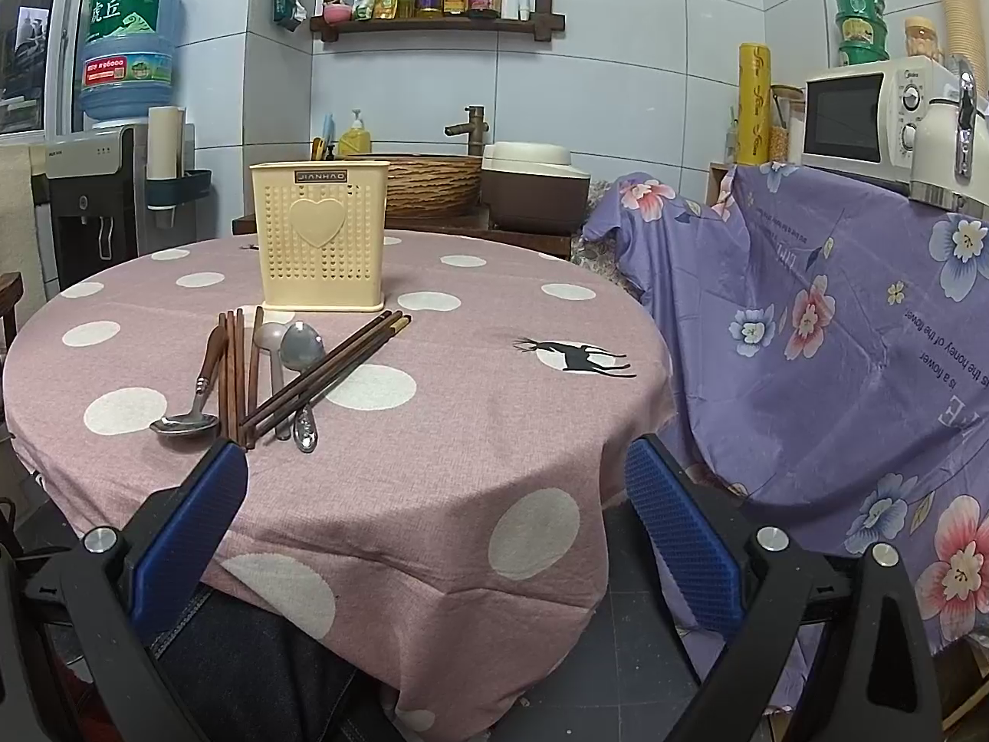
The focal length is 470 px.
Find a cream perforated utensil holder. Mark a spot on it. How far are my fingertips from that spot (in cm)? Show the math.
Where the fingertips would meet: at (439, 435), depth ≈ 12.9 cm
Cream perforated utensil holder: at (317, 212), depth ≈ 45.7 cm
Ahead = object depth − fingertip depth = 45.7 − 12.9 = 32.8 cm
Right of the fingertips ≈ -12.0 cm
Down from the fingertips ≈ -12.9 cm
Total distance = √(ahead² + right² + down²) = √(32.8² + (-12.0)² + (-12.9)²) = 37.2 cm
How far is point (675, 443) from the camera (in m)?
0.817
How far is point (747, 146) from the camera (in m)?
1.028
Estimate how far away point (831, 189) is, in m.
0.634
